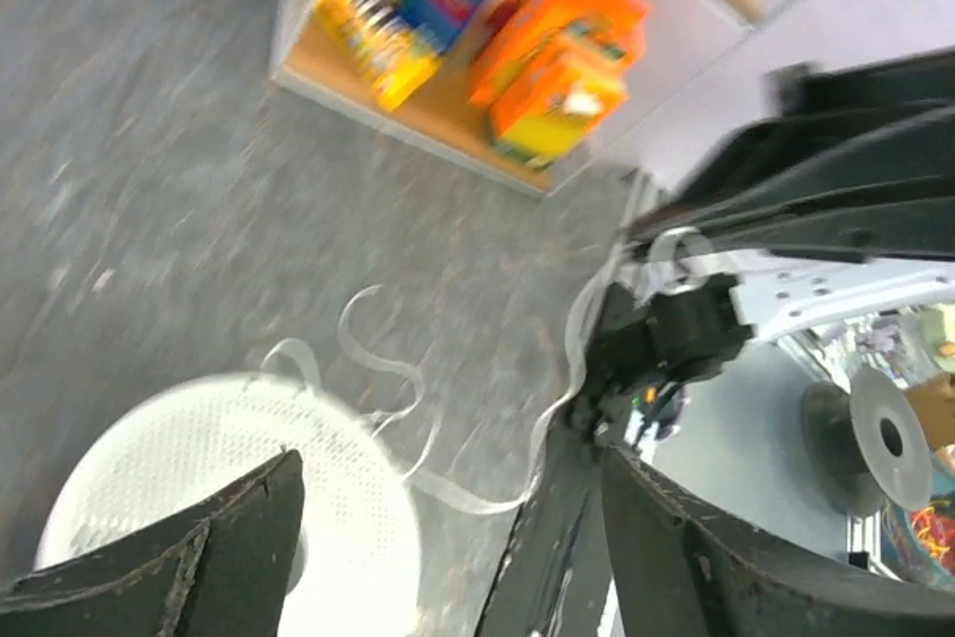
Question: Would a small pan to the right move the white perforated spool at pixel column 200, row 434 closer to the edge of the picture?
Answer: yes

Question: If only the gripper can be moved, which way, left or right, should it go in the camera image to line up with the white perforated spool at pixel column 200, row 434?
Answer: left

